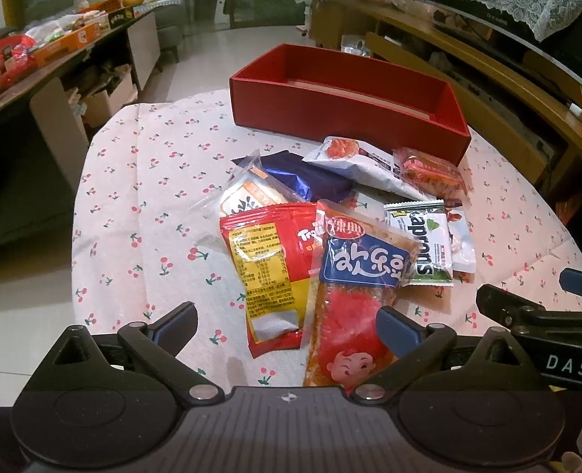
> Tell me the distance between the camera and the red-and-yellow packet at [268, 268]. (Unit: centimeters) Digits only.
17.4
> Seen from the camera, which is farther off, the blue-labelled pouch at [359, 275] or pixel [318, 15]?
pixel [318, 15]
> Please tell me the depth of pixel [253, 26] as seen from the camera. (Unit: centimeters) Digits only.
204.8
